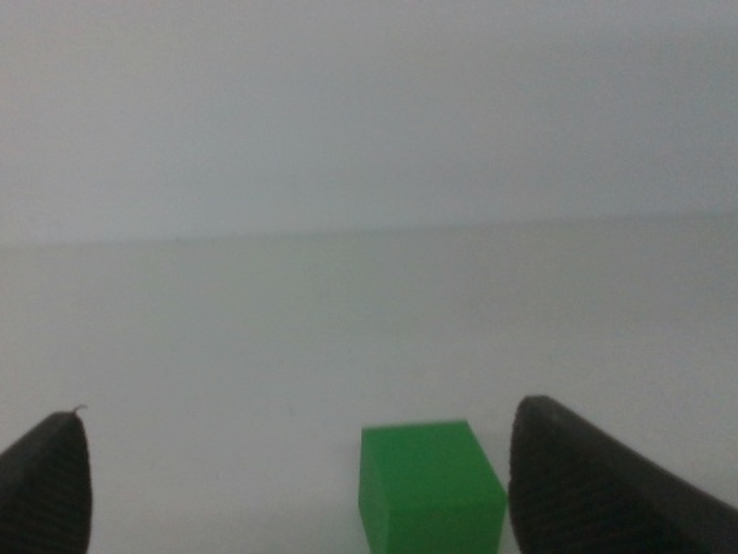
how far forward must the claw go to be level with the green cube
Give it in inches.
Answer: About 4.8 inches.
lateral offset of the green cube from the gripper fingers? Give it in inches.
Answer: Right: 2.2 inches.
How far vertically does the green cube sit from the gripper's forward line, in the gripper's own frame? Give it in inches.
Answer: Down: 4.3 inches.
